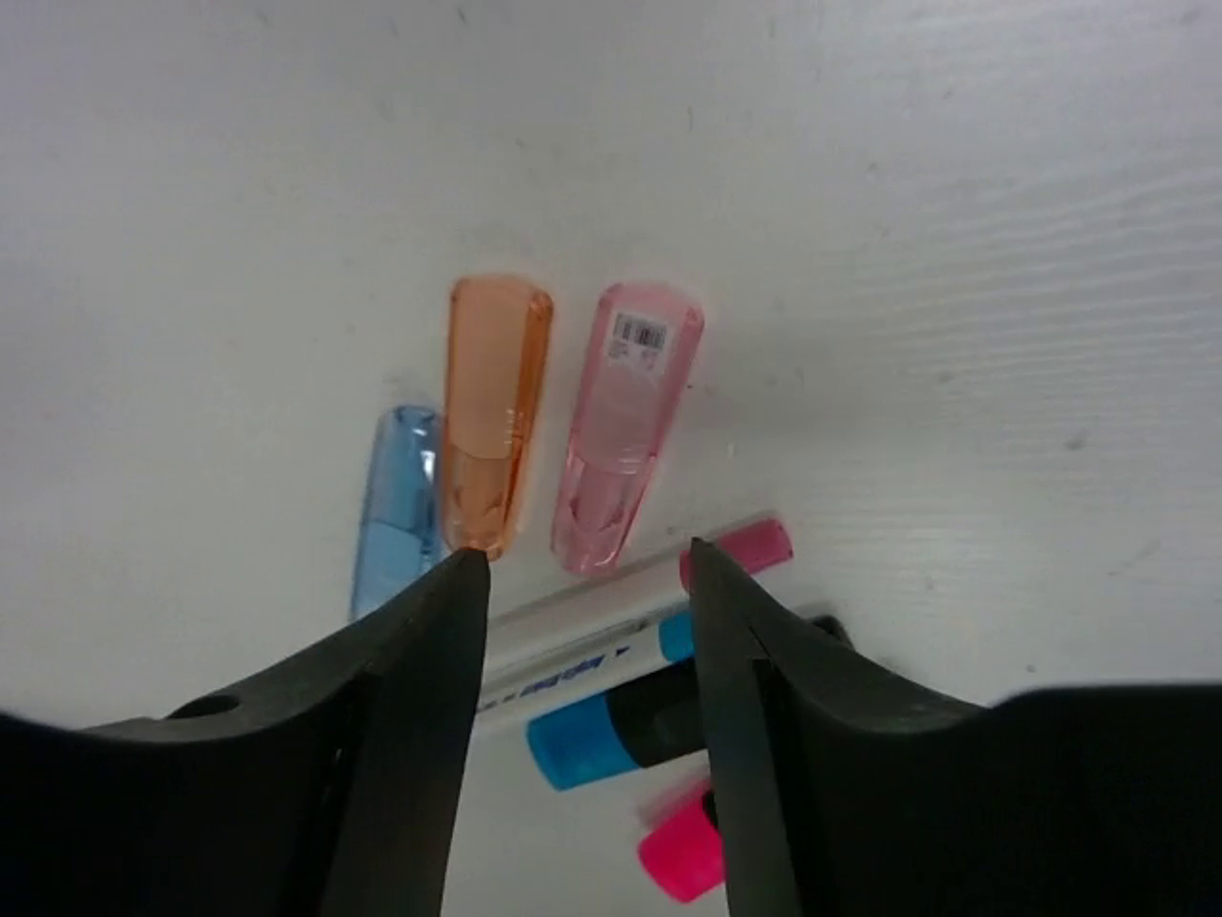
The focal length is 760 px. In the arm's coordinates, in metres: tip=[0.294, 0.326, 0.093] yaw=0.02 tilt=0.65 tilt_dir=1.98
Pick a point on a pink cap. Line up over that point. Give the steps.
Pink cap: pixel (760, 545)
Where the gripper would land: (662, 468)
Error right in the image ≈ 0.029 m
Error up in the image ≈ -0.019 m
Image right, in the arm's axes = (cos(yaw), sin(yaw)) = (cos(0.02), sin(0.02)) = (1.000, 0.020)
Image up, in the arm's axes = (-sin(yaw), cos(yaw)) = (-0.020, 1.000)
Move = error right × image right + error up × image up = 0.029 × (1.000, 0.020) + (-0.019) × (-0.020, 1.000) = (0.029, -0.018) m
New position = tip + move = (0.294, 0.326) + (0.029, -0.018) = (0.323, 0.308) m
Distance to move = √(0.029² + (-0.018)²) = 0.034 m
Lined up before moving (within 0.02 m)? 0.034 ≥ 0.02, so no
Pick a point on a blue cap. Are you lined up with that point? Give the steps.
Blue cap: pixel (575, 744)
Where the gripper would land: (662, 468)
Error right in the image ≈ -0.025 m
Error up in the image ≈ -0.089 m
Image right, in the arm's axes = (cos(yaw), sin(yaw)) = (cos(0.02), sin(0.02)) = (1.000, 0.020)
Image up, in the arm's axes = (-sin(yaw), cos(yaw)) = (-0.020, 1.000)
Move = error right × image right + error up × image up = -0.025 × (1.000, 0.020) + (-0.089) × (-0.020, 1.000) = (-0.023, -0.089) m
New position = tip + move = (0.294, 0.326) + (-0.023, -0.089) = (0.271, 0.237) m
Distance to move = √((-0.023)² + (-0.089)²) = 0.092 m
Lined up (within 0.02 m)? 0.092 ≥ 0.02, so no
